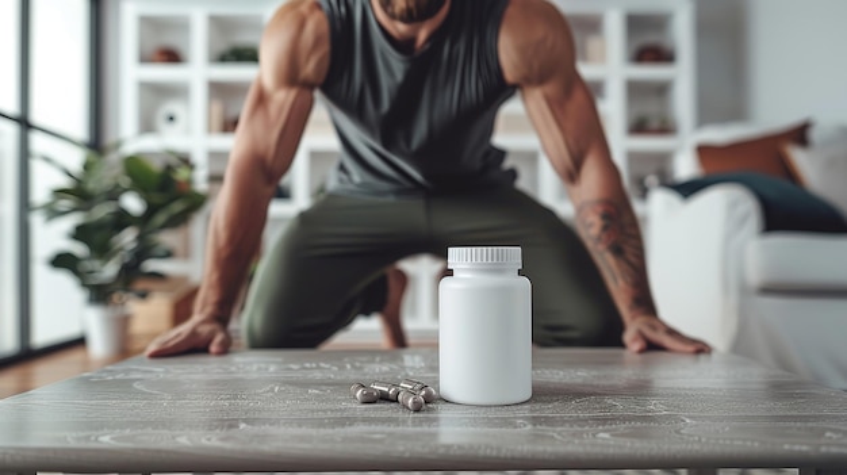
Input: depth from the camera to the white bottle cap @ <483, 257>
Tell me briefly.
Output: Roughly 699 millimeters.
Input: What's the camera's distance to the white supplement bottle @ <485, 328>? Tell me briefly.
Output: Maybe 697 millimeters.
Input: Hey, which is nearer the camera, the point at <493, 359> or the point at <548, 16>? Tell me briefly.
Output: It looks like the point at <493, 359> is nearer.
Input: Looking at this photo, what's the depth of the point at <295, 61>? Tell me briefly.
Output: Close to 999 millimeters.
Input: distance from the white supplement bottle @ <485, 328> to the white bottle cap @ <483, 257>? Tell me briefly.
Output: Close to 51 millimeters.
